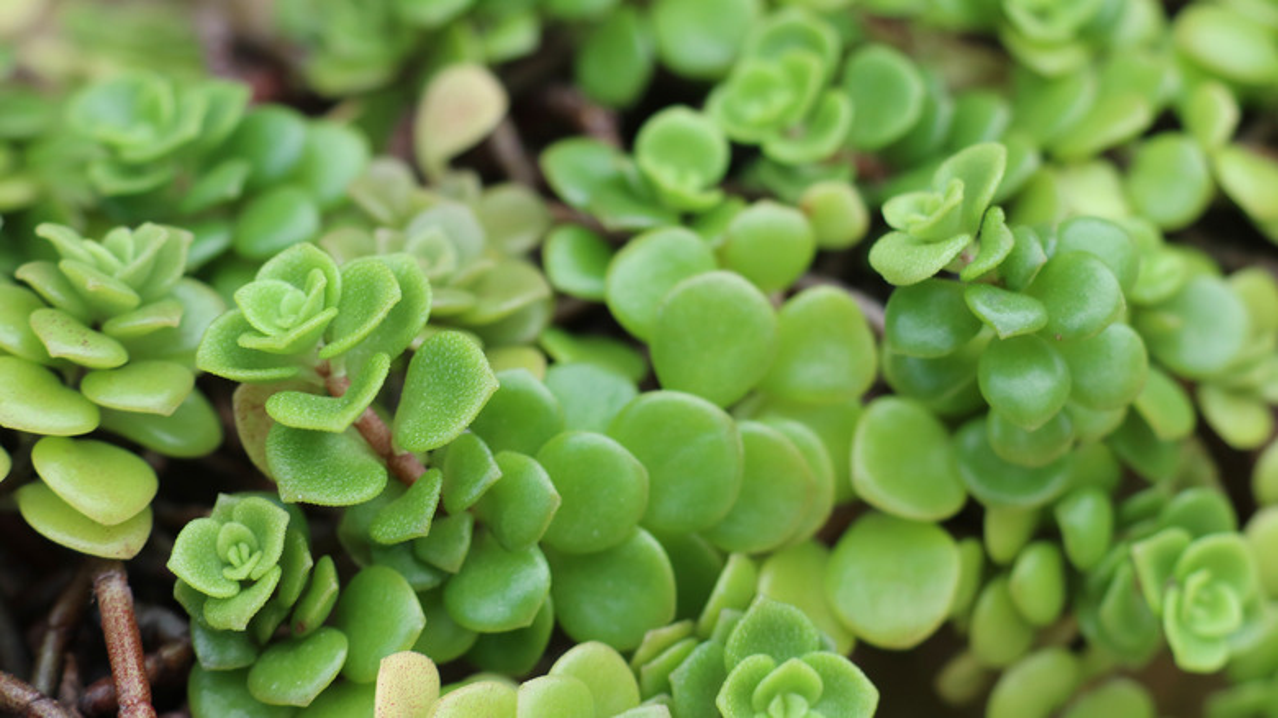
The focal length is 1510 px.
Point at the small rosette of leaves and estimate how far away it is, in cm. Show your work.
Pixel: (457, 248)
Edges: (353, 186), (551, 304)
Apparent size = √((551 - 353)² + (304 - 186)²) = 230 px
Physical size ≈ 2.2 cm
Depth = focal length × physical size / apparent size = 1510 × 2.2 / 230 = 14.4 cm
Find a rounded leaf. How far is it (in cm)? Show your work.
Pixel: (893, 579)
Edges: (856, 633), (933, 525)
Apparent size = √((933 - 856)² + (633 - 525)²) = 133 px
Physical size ≈ 1.2 cm
Depth = focal length × physical size / apparent size = 1510 × 1.2 / 133 = 13.6 cm
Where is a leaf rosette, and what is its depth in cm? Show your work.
Pixel: (236, 561)
Edges: (187, 608), (287, 512)
Apparent size = √((287 - 187)² + (608 - 512)²) = 139 px
Physical size ≈ 1.1 cm
Depth = focal length × physical size / apparent size = 1510 × 1.1 / 139 = 11.9 cm
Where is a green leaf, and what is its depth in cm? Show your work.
Pixel: (682, 458)
Edges: (652, 392), (711, 525)
Apparent size = √((711 - 652)² + (525 - 392)²) = 145 px
Physical size ≈ 1.2 cm
Depth = focal length × physical size / apparent size = 1510 × 1.2 / 145 = 12.5 cm
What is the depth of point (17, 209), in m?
0.149
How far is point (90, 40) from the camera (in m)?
0.189
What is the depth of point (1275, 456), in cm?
15.3
